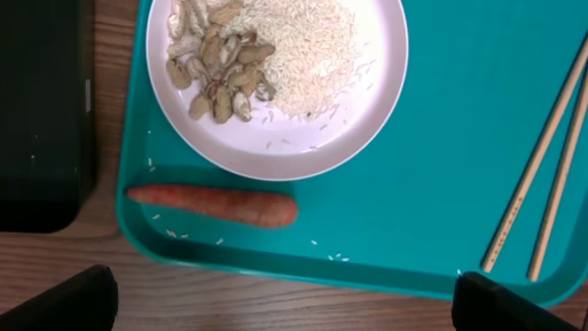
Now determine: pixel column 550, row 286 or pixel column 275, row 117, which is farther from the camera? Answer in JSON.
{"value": "pixel column 550, row 286"}
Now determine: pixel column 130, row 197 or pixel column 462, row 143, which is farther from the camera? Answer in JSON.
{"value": "pixel column 462, row 143"}
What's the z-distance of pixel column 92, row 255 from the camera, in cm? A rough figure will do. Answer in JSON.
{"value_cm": 30}
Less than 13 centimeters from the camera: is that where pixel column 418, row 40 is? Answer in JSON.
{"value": false}
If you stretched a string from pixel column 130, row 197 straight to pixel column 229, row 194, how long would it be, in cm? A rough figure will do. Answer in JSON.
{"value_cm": 7}
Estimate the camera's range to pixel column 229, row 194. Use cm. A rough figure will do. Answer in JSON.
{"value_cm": 28}
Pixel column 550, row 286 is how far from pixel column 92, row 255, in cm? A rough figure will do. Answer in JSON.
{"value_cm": 41}
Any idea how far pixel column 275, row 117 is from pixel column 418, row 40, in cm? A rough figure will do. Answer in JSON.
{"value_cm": 13}
